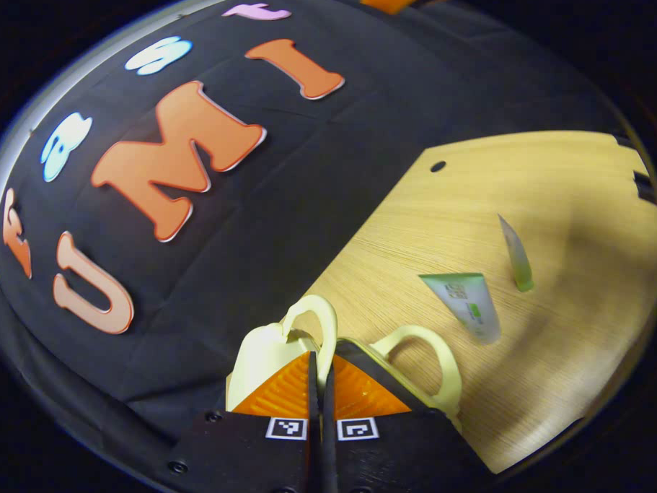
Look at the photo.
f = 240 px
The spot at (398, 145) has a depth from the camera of 65.0 cm.
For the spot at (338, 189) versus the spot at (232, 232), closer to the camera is the spot at (232, 232).
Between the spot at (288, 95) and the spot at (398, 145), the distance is 37.5 cm.
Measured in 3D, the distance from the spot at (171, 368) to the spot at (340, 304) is 62.0 cm.
